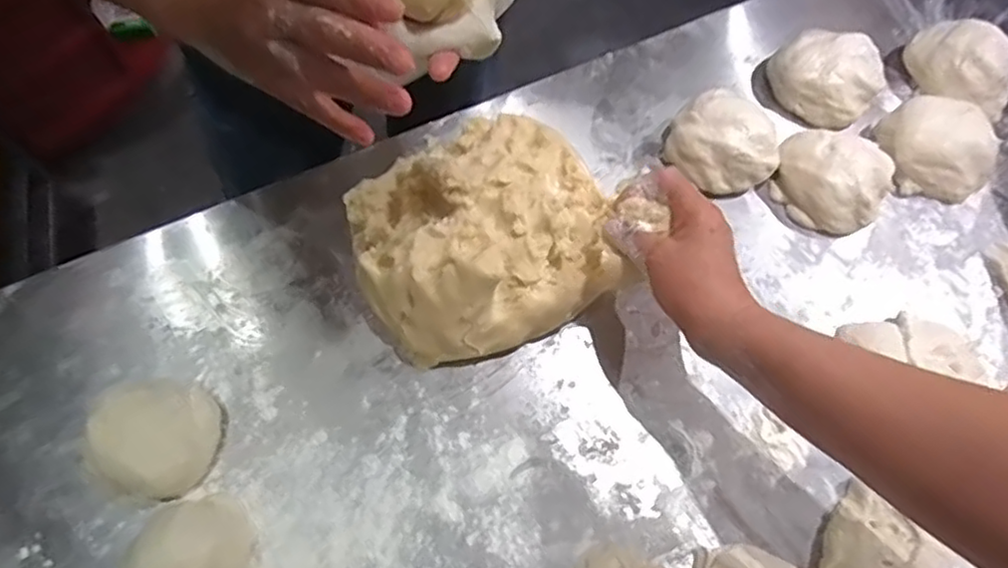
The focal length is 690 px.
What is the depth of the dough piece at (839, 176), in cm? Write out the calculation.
Edge pixels: (767, 183), (893, 183)
Real size ~ 10.9 cm
Apparent size = 893 - 767 = 126 px
Distance from the camera = focal length * real size / apparent size = 690 * 10.9 / 126 = 59.7 cm
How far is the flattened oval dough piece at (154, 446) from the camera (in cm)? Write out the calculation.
Edge pixels: (84, 439), (223, 439)
Real size ~ 10.3 cm
Apparent size = 223 - 84 = 139 px
Distance from the camera = focal length * real size / apparent size = 690 * 10.3 / 139 = 51.1 cm
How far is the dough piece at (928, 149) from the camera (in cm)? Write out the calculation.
Edge pixels: (874, 141), (999, 142)
Real size ~ 11.2 cm
Apparent size = sqrt((999 - 874)**2 + (142 - 141)**2) = 125 px
Distance from the camera = focal length * real size / apparent size = 690 * 11.2 / 125 = 61.8 cm
